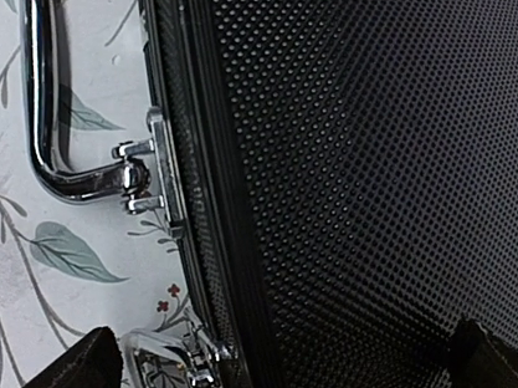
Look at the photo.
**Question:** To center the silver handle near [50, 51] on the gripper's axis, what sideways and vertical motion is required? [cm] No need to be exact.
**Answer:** left: 7 cm / up: 6 cm

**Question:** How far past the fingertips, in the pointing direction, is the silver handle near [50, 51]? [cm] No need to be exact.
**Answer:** roughly 5 cm

